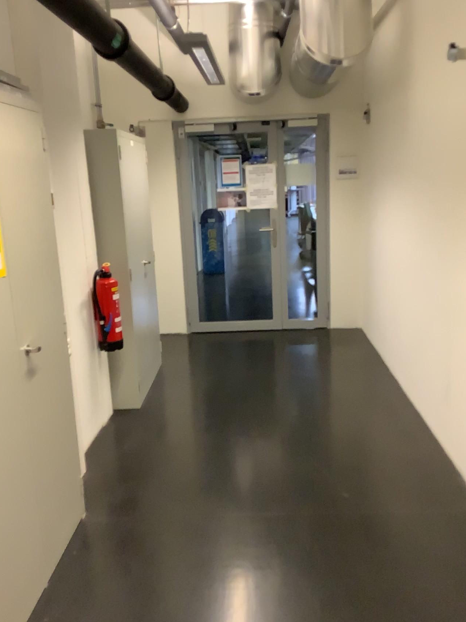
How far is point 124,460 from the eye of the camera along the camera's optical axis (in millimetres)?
3328

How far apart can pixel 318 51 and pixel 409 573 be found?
122 inches

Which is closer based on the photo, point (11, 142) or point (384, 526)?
point (11, 142)

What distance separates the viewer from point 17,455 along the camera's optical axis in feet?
6.84

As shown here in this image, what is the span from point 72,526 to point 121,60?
224cm

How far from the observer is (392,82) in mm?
4093

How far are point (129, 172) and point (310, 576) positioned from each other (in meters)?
2.75

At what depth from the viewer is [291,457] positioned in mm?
3275

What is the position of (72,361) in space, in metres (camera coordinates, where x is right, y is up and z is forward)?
(-0.93, -0.29, 3.39)

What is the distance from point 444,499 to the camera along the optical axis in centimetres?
279

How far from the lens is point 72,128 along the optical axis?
11.5ft

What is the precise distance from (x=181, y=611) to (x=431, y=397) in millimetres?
1980

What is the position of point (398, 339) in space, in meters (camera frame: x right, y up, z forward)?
(1.21, -0.21, 4.24)

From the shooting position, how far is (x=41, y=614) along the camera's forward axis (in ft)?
7.17

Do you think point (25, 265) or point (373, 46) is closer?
point (25, 265)

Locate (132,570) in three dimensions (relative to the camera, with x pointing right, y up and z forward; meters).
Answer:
(-0.41, -1.06, 2.40)

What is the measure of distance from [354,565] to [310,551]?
19 cm

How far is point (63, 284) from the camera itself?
3.30 meters

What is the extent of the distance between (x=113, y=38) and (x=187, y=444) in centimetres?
224

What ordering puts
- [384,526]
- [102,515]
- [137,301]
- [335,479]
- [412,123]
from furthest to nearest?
1. [137,301]
2. [412,123]
3. [335,479]
4. [102,515]
5. [384,526]

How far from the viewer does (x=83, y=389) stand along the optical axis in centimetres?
345

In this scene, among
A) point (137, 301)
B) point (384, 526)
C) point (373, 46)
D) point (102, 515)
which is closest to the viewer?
point (384, 526)

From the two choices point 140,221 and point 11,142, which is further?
point 140,221
